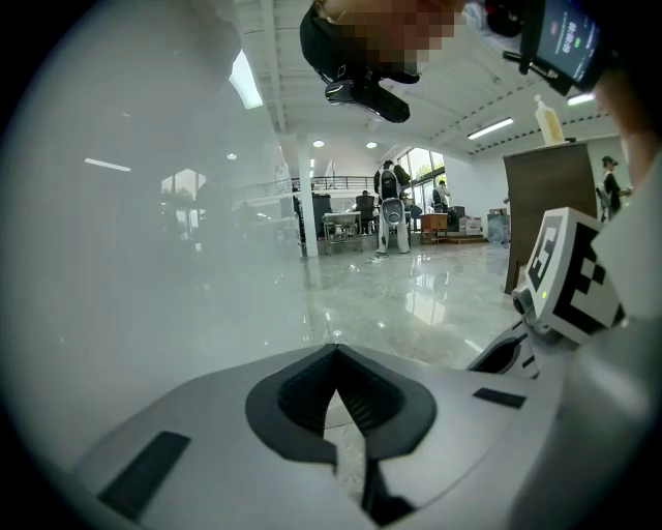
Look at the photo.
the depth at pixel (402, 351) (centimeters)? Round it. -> Looks like 41 centimeters.
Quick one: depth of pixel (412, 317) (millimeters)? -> I'd say 589 millimeters.
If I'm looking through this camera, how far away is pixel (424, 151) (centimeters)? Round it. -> 539 centimeters or so.
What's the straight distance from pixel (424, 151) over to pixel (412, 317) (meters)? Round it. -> 8.02 meters
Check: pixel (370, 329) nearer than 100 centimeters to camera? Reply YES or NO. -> YES
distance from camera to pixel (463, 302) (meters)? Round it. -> About 0.63 meters from the camera.
